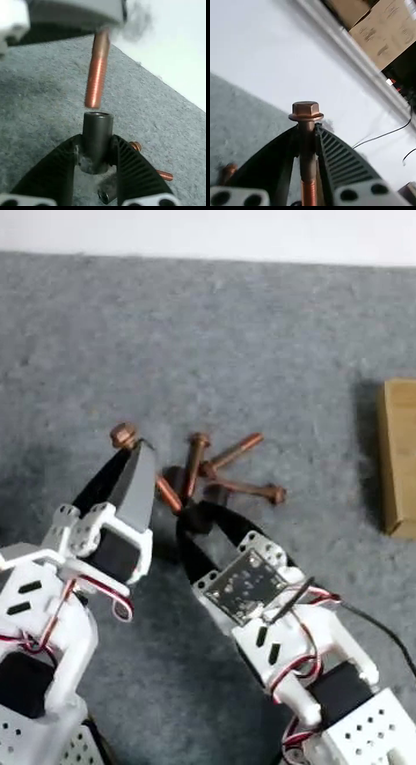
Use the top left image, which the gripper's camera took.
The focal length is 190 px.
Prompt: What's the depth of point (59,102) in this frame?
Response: Estimated at 0.288 m.

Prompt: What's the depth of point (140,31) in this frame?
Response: Estimated at 0.482 m.

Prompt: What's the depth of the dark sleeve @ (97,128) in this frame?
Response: Estimated at 0.118 m.

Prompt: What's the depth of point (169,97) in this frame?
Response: Estimated at 0.429 m.

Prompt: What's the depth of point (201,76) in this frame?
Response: Estimated at 0.430 m.

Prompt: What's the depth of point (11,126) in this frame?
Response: Estimated at 0.229 m.

